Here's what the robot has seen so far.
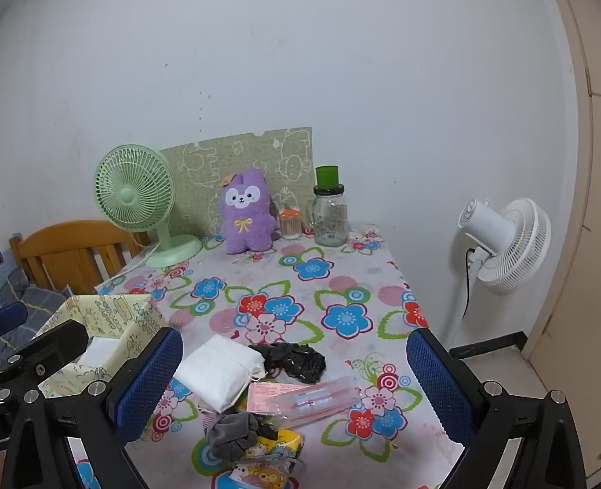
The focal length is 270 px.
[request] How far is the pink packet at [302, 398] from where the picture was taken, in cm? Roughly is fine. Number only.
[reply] 25
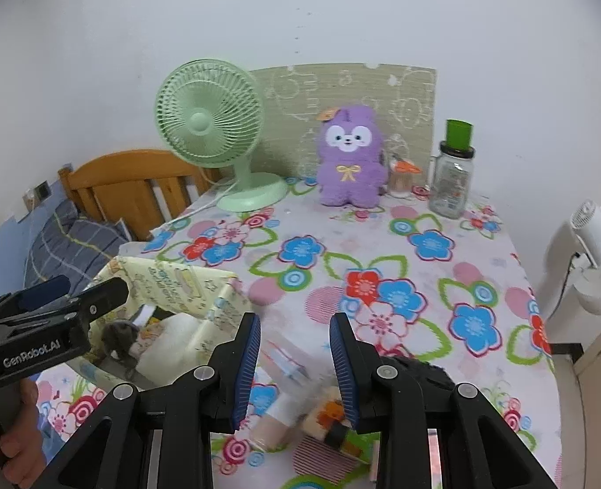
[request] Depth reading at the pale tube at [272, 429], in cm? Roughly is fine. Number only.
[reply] 21
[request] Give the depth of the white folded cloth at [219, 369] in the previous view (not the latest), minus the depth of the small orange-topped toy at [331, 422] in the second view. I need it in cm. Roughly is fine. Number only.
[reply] 6
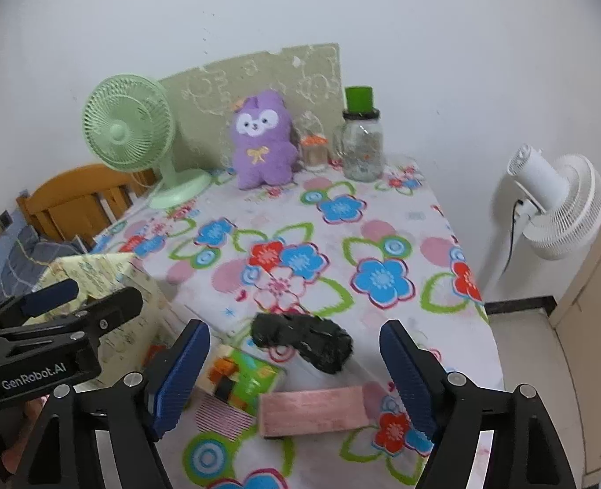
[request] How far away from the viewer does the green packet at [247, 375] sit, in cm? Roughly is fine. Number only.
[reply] 22
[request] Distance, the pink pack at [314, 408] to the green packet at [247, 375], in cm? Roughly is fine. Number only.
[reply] 7
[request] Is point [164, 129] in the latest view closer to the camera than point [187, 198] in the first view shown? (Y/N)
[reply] Y
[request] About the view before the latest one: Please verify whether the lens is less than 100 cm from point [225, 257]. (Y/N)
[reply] Y
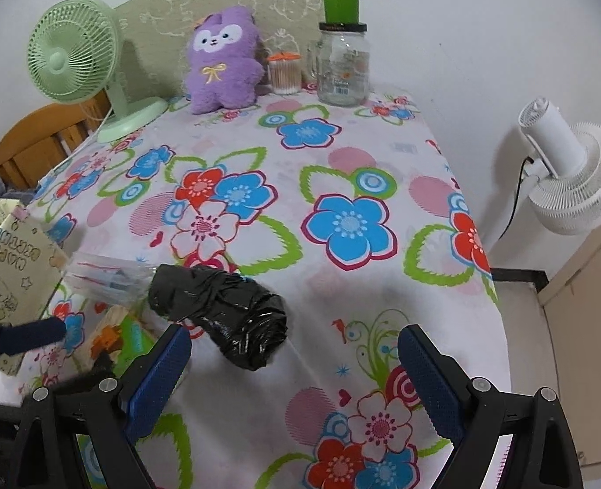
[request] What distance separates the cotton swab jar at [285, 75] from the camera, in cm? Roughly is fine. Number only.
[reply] 41
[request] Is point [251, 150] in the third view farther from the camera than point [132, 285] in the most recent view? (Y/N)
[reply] Y
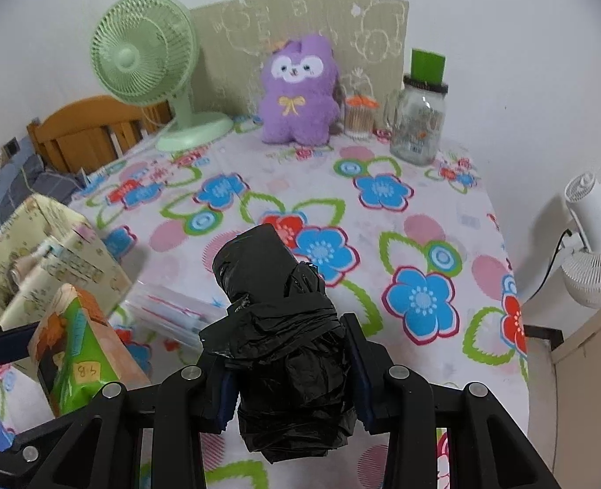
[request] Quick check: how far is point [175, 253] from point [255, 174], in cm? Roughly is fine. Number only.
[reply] 17
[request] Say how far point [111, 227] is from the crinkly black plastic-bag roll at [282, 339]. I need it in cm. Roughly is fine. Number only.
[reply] 35
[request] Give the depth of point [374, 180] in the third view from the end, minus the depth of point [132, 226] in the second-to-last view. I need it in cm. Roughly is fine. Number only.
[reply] 28
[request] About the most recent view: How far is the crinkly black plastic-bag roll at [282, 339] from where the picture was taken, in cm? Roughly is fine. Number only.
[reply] 9
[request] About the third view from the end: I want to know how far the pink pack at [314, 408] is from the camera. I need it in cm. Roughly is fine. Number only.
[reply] 20
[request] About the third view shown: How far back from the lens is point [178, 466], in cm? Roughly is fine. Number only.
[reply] 17
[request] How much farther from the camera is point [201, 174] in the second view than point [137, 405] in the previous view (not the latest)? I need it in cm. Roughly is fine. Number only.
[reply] 66
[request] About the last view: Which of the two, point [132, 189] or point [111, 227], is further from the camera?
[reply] point [132, 189]
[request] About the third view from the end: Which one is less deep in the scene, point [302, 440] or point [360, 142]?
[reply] point [302, 440]
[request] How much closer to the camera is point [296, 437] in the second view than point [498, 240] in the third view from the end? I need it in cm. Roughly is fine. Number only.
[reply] 52
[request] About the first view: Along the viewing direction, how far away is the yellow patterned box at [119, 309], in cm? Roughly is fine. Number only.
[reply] 35
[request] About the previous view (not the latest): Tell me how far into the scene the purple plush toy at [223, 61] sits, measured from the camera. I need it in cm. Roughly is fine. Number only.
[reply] 36
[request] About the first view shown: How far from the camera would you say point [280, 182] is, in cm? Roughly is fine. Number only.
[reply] 74
